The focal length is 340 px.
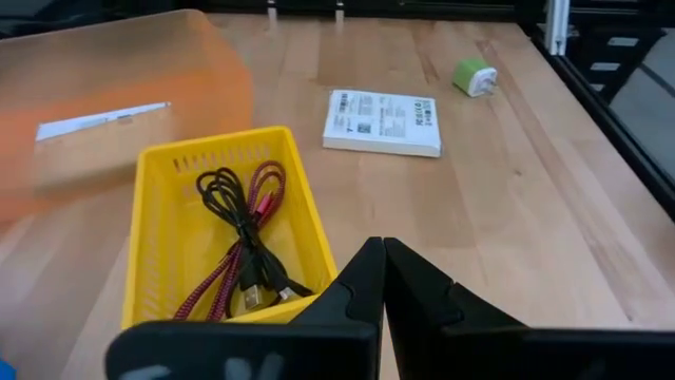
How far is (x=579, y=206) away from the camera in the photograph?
31.2 cm

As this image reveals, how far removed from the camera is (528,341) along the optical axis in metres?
0.034

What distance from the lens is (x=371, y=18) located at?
563 mm

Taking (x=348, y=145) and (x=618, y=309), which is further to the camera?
(x=348, y=145)

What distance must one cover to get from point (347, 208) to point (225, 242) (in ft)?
0.343

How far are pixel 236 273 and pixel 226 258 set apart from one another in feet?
0.061

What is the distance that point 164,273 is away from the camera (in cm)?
22.3

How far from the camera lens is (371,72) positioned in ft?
1.479

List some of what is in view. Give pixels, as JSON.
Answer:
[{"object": "dark-red cord", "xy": [266, 188]}, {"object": "black cord", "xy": [234, 215]}]

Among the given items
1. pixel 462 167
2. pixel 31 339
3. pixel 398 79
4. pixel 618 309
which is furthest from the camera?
pixel 398 79

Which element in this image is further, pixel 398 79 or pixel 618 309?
pixel 398 79

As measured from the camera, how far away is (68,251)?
0.260 metres

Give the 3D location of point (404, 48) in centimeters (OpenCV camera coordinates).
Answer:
(9.4, -21.4, 50.0)

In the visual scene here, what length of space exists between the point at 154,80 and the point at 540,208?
1.473 feet

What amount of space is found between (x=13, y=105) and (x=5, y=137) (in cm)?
5.2

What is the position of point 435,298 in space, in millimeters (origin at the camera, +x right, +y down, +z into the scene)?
(18, 20, 66)

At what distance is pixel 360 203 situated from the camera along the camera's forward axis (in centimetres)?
30.3

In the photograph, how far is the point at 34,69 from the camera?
35.9 cm
